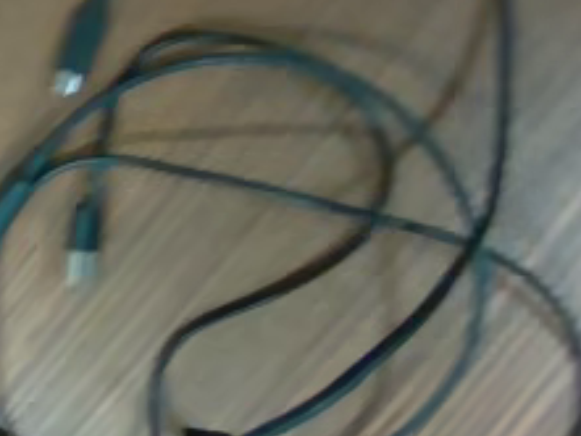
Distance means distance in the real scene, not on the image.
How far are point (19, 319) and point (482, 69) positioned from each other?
0.616 feet

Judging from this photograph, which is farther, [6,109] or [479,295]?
[479,295]

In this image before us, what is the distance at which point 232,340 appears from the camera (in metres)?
0.314

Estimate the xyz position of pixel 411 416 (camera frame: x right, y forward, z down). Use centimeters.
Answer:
(4.0, 32.3, 7.0)

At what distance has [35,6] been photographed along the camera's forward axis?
296mm

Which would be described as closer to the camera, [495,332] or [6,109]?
[6,109]

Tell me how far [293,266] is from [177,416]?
69mm

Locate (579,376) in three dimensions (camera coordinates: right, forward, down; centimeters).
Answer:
(9.7, 32.7, 5.4)

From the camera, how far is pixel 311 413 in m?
0.319

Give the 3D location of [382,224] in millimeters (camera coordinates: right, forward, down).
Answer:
(31, 316, 2)

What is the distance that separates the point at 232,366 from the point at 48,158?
101 millimetres

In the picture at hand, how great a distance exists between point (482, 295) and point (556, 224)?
0.115ft

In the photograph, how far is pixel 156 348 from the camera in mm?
312

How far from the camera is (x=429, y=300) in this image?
1.049 ft

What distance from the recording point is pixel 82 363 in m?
0.310

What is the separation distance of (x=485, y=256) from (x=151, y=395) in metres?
0.128

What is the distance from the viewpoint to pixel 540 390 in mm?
326

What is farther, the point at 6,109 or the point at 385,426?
the point at 385,426

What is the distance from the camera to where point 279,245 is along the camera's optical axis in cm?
31.3

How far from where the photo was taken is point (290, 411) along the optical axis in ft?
1.045
